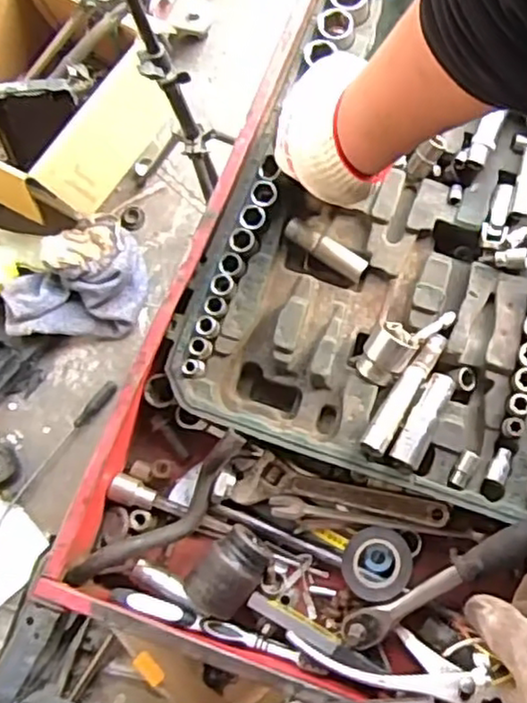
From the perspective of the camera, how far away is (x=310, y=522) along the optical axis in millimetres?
579

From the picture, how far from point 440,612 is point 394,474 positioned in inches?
4.78

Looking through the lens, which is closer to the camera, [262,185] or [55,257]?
[262,185]

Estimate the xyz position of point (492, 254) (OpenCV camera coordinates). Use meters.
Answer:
(0.201, -0.085, 0.563)

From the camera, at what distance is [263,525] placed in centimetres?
59.6

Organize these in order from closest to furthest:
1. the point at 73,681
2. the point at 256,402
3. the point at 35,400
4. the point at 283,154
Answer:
the point at 283,154 → the point at 256,402 → the point at 73,681 → the point at 35,400

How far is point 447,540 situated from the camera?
1.860ft

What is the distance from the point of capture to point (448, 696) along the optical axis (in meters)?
0.518

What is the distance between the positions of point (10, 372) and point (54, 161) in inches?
15.79

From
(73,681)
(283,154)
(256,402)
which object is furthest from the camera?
(73,681)

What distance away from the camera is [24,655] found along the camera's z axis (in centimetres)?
53.7

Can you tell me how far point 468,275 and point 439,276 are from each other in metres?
0.031

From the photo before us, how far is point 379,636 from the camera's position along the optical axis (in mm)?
546

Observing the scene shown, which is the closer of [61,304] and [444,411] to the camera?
[444,411]

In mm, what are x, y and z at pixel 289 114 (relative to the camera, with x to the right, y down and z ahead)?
(23, -190, 537)

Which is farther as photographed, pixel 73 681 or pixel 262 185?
pixel 73 681

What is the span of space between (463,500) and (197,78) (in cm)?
121.1

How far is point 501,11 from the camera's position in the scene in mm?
286

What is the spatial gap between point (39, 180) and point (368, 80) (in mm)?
964

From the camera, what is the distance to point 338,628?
568 mm

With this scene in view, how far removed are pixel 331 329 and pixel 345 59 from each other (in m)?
0.221

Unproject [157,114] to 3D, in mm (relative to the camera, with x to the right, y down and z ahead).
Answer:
(-199, -470, 1375)

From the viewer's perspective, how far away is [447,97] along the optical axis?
370mm
